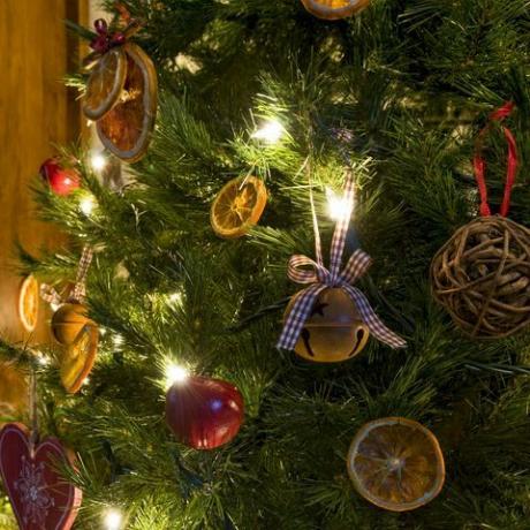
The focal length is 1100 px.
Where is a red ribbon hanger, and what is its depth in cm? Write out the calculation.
Position in the image: (509, 161)
Edge pixels: (490, 214), (502, 105)
Span in the image = sqrt((502 - 490)^2 + (214 - 105)^2) = 110 px
Physical span ≈ 7.3 cm
Distance from the camera = focal length * physical span / span in the image = 1100 * 7.3 / 110 = 73.0 cm
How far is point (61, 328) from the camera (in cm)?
96.7
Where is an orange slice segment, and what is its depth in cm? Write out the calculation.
Position in the image: (131, 108)
Edge pixels: (122, 159), (143, 51)
Span in the image = sqrt((143 - 122)^2 + (159 - 51)^2) = 110 px
Physical span ≈ 9.0 cm
Distance from the camera = focal length * physical span / span in the image = 1100 * 9.0 / 110 = 90.0 cm
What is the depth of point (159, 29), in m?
0.933
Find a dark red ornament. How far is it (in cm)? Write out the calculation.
Position in the image: (204, 411)
Edge pixels: (166, 403), (242, 419)
Span in the image = sqrt((242 - 166)^2 + (419 - 403)^2) = 78 px
Physical span ≈ 5.3 cm
Distance from the camera = focal length * physical span / span in the image = 1100 * 5.3 / 78 = 74.7 cm
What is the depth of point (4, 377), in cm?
128.3
